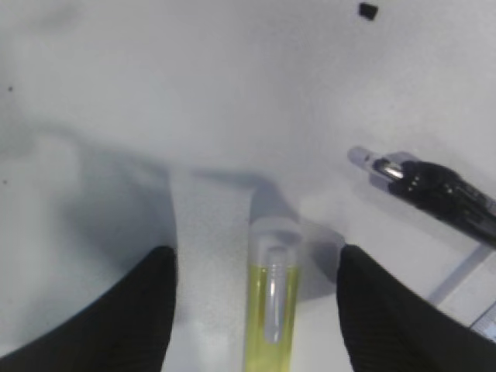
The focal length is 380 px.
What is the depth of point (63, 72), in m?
0.104
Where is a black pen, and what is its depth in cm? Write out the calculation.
Location: (431, 186)
Opposite edges: (418, 207), (440, 166)
Apparent size = √((440 − 418)² + (207 − 166)²) = 47 px
Real size ≈ 1.3 cm
Distance from the camera = focal length × real size ÷ apparent size = 380 × 1.3 ÷ 47 = 10.5 cm
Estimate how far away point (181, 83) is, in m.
0.106
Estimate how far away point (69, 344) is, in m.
0.070
